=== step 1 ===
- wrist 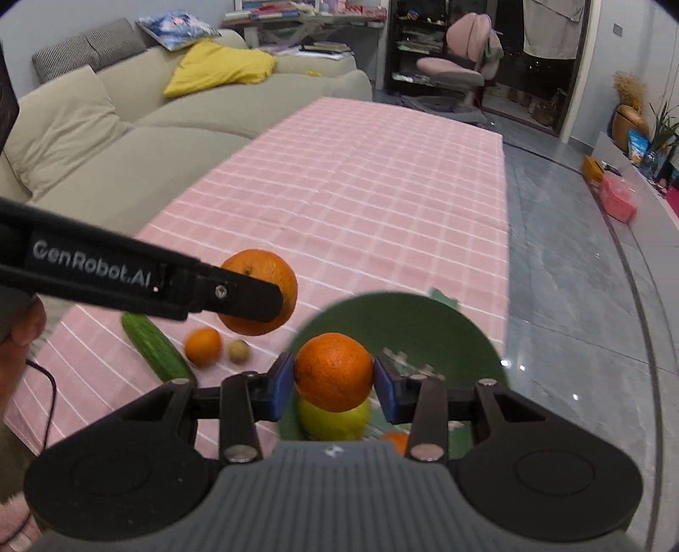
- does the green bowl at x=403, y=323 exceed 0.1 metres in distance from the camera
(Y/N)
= Y
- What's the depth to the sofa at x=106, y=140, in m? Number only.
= 0.719
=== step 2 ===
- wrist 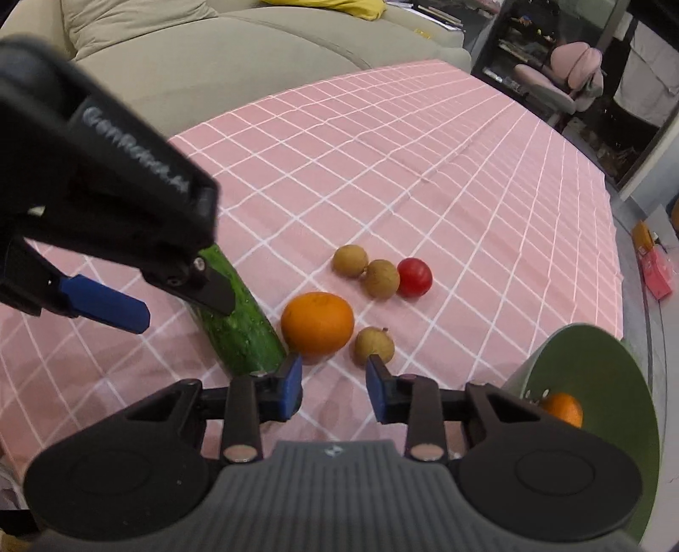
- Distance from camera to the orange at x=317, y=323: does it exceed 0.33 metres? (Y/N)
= N
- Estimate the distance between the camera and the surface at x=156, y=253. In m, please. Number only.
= 0.077
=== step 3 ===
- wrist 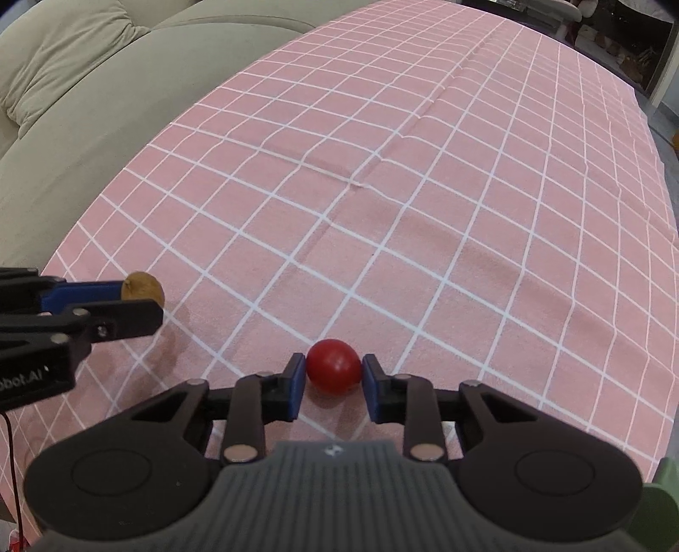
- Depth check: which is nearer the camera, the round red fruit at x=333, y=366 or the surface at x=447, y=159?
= round red fruit at x=333, y=366
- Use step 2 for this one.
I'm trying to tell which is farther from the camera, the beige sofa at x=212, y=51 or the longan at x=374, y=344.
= beige sofa
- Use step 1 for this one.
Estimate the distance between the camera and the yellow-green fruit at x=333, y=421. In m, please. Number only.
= 0.231
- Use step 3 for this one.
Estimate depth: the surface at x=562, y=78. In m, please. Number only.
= 0.319
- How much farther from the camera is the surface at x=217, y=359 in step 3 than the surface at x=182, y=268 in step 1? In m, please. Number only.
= 0.093
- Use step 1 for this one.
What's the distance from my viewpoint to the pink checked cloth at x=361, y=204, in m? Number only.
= 0.507
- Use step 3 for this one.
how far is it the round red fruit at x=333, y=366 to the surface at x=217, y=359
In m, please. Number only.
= 0.077
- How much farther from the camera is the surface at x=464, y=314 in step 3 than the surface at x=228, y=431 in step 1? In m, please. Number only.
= 0.116
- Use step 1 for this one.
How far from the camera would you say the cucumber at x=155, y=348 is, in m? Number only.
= 0.286
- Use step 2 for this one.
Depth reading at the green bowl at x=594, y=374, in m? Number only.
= 0.181
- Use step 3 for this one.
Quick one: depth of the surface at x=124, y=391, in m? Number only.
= 0.169
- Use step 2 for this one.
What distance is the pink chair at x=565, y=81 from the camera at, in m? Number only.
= 1.326
